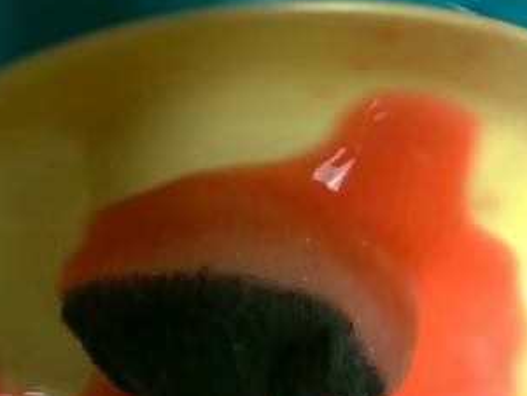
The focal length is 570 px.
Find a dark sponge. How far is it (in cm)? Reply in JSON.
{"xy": [226, 346], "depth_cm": 8.5}
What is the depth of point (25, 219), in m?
0.084
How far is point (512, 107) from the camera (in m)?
0.084
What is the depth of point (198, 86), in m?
0.079
